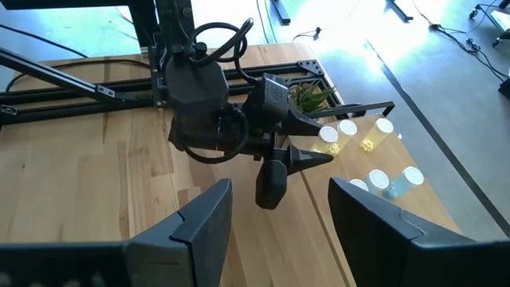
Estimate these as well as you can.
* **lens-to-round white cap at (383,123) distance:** 38.1 cm
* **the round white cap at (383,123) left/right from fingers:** 17.1 cm to the right
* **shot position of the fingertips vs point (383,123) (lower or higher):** lower
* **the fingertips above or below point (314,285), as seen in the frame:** above
